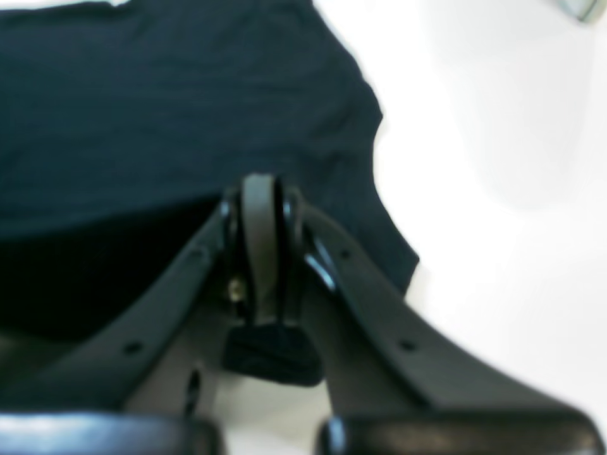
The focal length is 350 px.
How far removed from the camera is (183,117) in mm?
282

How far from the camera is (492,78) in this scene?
330 millimetres

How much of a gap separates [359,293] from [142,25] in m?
0.390

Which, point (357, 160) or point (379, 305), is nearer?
point (379, 305)

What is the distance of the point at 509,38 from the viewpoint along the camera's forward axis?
363 mm

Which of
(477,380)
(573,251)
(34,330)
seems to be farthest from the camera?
(573,251)

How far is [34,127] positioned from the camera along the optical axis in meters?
0.250

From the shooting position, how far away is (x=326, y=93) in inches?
11.97

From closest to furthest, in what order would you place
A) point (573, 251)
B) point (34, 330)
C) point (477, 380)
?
point (477, 380)
point (34, 330)
point (573, 251)

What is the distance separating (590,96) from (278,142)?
281 mm

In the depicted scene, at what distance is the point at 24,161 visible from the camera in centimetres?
23.1

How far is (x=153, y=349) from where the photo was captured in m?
0.054

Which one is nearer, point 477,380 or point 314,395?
point 477,380

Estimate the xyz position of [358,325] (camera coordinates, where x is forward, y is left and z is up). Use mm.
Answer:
(62, -10, -17)

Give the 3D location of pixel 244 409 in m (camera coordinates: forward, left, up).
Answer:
(0.178, 0.031, -0.095)

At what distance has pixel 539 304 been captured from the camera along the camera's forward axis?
0.224m

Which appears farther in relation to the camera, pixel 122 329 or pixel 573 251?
pixel 573 251

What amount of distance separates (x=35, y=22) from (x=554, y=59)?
517mm

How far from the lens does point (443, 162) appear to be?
0.275m

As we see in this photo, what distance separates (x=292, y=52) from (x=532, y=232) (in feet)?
0.825

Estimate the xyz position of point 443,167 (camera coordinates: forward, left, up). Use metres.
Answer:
(0.273, -0.105, 0.046)

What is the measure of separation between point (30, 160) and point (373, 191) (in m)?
0.247

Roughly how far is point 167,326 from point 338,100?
277 mm
